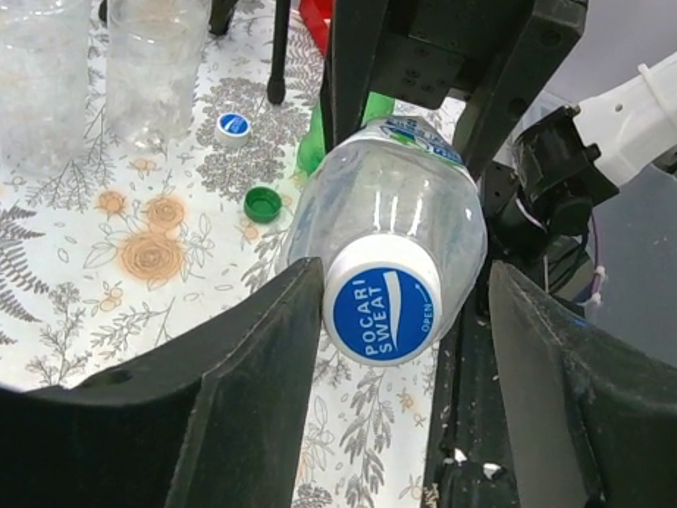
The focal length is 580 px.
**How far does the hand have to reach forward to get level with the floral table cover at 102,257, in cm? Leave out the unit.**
14.8

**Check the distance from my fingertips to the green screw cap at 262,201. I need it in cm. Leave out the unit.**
36.1

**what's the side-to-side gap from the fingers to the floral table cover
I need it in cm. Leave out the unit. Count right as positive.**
-22.1

